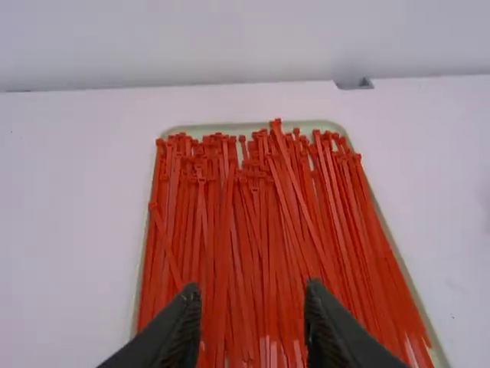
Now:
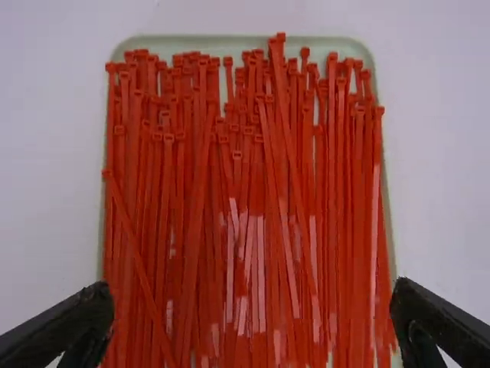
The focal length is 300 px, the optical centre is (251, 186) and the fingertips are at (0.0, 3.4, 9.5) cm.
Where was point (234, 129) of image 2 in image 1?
[251, 175]
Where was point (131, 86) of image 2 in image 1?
[173, 150]
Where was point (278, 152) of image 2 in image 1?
[286, 188]
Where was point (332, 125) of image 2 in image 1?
[325, 168]
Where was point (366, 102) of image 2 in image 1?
[346, 154]
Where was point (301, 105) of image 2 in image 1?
[299, 159]
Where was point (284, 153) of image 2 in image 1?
[291, 187]
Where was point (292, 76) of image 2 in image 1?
[290, 142]
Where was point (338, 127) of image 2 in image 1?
[329, 169]
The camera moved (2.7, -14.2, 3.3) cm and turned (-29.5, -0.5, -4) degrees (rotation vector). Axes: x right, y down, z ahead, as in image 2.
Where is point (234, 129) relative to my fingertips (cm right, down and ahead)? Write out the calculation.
Same point in image 1: (251, 175)
Lens distortion: small
Corrected for the turn = (251, 175) rotated by (29.5, 0.5, 4) degrees = (261, 2)
Shift in y = 2 - 129 = -127 px
Pixels from centre = 2 - 186 = -184 px
Depth = (focal length * move down - pixels from centre * move ahead) / shift = (300 * (-14.2) - (-184) * 3.3) / (-127) = (-4260 - (-607.2)) / (-127) = -3652.8 / (-127) = 28.8 cm
Right of the camera = (x - centre x) * depth / focal length = (234 - 251) * 28.8 / 300 = -1.6 cm
Down from the camera = (y - centre y) * depth / focal length = (129 - 186) * 28.8 / 300 = -5.5 cm
Offset = (right, down, depth) - fingertips = (-1.6, -5.5, 28.8) - (0.0, 3.4, 9.5) = (-1.6, -8.9, 19.3) cm
Between the fingers? no
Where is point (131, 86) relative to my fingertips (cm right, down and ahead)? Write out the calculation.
Same point in image 1: (173, 150)
Lens distortion: small
Corrected for the turn = (173, 150) rotated by (29.5, 0.5, 4) degrees = (167, -42)
Shift in y = -42 - 86 = -128 px
Pixels from centre = -42 - 186 = -228 px
Depth = (focal length * move down - pixels from centre * move ahead) / shift = (300 * (-14.2) - (-228) * 3.3) / (-128) = (-4260 - (-752.4)) / (-128) = -3507.6 / (-128) = 27.4 cm
Right of the camera ≈ -11.1 cm
Down from the camera ≈ -9.3 cm
Offset = (right, down, depth) - fingertips = (-11.1, -9.3, 27.4) - (0.0, 3.4, 9.5) = (-11.1, -12.7, 17.9) cm
Between the fingers? no
